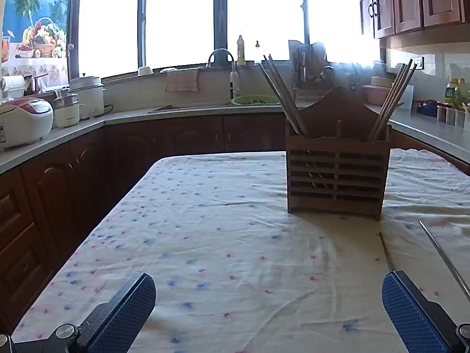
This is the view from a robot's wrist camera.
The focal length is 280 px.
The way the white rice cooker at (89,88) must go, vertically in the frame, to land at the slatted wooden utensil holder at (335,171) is down.
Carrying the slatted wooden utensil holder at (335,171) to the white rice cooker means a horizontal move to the left in the frame.
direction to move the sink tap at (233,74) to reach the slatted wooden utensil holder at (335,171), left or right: right
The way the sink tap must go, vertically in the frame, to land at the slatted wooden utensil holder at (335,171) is down.
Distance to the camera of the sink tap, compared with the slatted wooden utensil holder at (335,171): farther.
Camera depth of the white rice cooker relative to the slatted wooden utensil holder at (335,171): farther.
